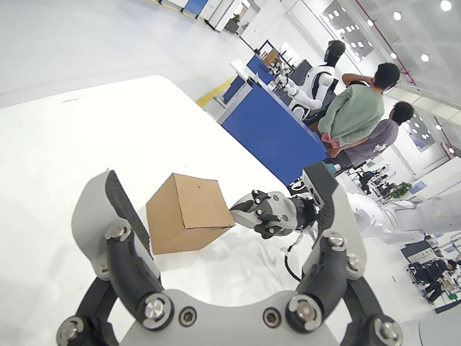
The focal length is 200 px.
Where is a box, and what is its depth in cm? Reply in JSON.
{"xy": [187, 214], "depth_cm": 23.6}
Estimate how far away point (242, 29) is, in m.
6.209
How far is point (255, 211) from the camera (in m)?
0.313
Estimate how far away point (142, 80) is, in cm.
50.4
